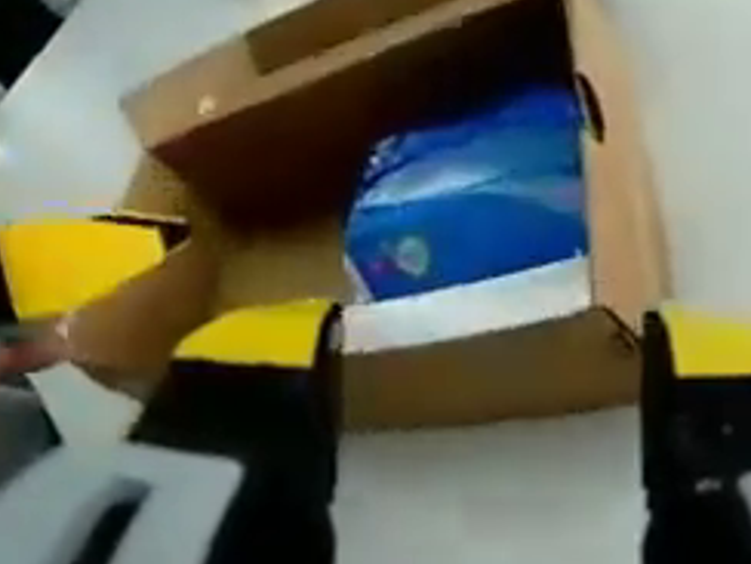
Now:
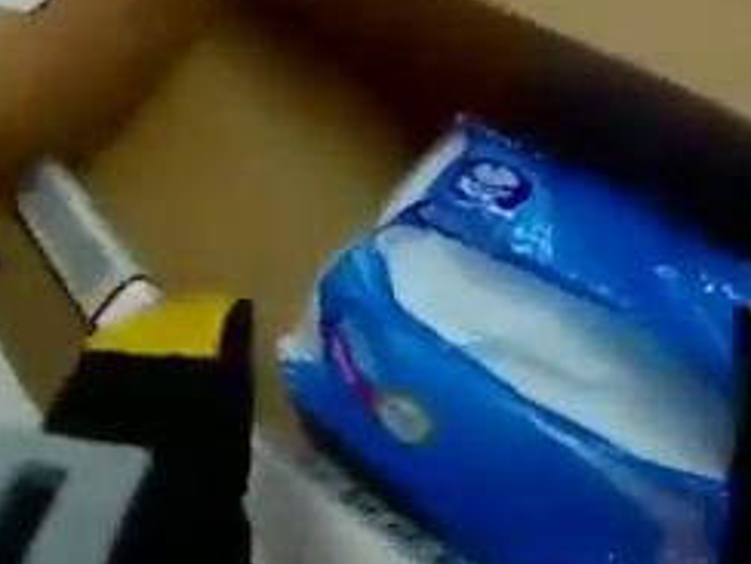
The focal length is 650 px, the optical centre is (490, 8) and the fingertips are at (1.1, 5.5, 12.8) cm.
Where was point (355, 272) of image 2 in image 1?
[355, 222]
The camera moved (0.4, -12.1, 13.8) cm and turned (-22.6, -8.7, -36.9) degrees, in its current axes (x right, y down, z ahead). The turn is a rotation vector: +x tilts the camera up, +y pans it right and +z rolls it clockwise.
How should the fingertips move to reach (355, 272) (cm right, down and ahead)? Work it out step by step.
Match in image 1: (355, 222)
Lens distortion: large, but it has little effect on this depth
Corrected for the turn = (355, 222) rotated by (22.6, 8.7, 36.9) degrees = (435, -114)
Disparity in y = -114 − 272 = -386 px
Pixels from centre = -114 − 8 = -122 px
Depth = (focal length × move down − pixels from centre × move ahead) / disparity = (650 × (-12.1) − (-122) × 13.8) / (-386) = (-7865 − (-1683.6)) / (-386) = -6181.4 / (-386) = 16.0 cm
Right of the camera ≈ -3.6 cm
Down from the camera ≈ 7.0 cm
From the fingertips = (right, down, depth) − fingertips = (-3.6, 7.0, 16.0) − (1.1, 5.5, 12.8) = (-4.7, 1.5, 3.2) cm
Between the fingers? no
